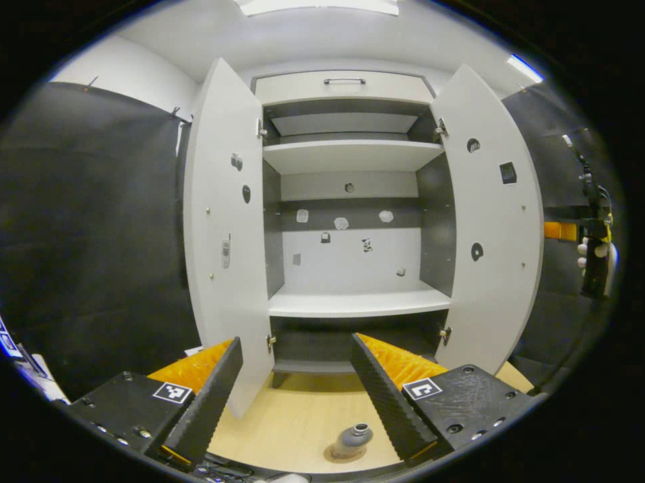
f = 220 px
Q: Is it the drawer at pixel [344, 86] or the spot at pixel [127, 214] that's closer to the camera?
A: The drawer at pixel [344, 86].
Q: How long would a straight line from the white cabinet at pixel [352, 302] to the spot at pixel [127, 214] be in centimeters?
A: 91.2 cm.
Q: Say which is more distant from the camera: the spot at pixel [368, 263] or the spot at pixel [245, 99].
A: The spot at pixel [368, 263].
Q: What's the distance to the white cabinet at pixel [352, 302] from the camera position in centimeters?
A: 52.5 cm.
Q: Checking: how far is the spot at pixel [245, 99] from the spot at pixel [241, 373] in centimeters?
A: 61.4 cm.
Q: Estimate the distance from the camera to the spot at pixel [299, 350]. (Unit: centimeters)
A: 56.0 cm.
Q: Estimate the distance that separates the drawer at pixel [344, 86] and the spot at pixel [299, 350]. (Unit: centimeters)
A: 84.2 cm.
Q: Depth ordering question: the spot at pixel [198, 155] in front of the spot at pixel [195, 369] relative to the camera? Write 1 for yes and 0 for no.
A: 0
